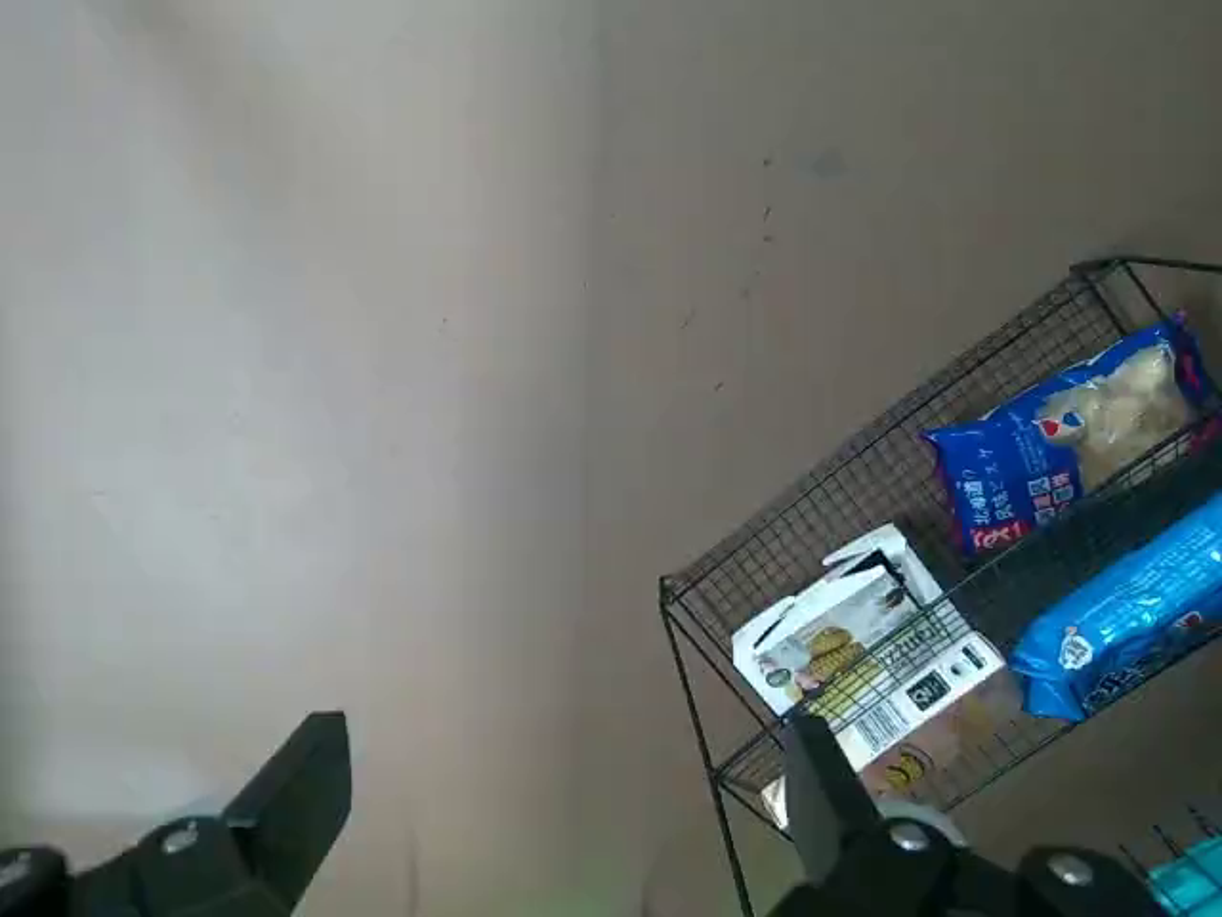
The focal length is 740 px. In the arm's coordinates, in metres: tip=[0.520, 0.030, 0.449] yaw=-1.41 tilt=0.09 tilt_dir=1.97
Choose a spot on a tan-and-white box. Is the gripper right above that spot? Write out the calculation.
Tan-and-white box: pixel (863, 648)
Going straight down, the gripper lands at: (651, 455)
Error right in the picture: about 0.160 m
Error up in the picture: about -0.137 m
Picture right, in the arm's axes = (cos(yaw), sin(yaw)) = (cos(-1.41), sin(-1.41)) = (0.160, -0.987)
Picture up, in the arm's axes = (-sin(yaw), cos(yaw)) = (0.987, 0.160)
Move = error right * picture right + error up * picture up = 0.160 * (0.160, -0.987) + (-0.137) * (0.987, 0.160) = (-0.110, -0.180) m
Target = tip + move = (0.520, 0.030) + (-0.110, -0.180) = (0.410, -0.150) m
Distance to move = sqrt((-0.110)^2 + (-0.180)^2) = 0.211 m
Lined up (within 0.02 m)? 0.211 >= 0.02, so no
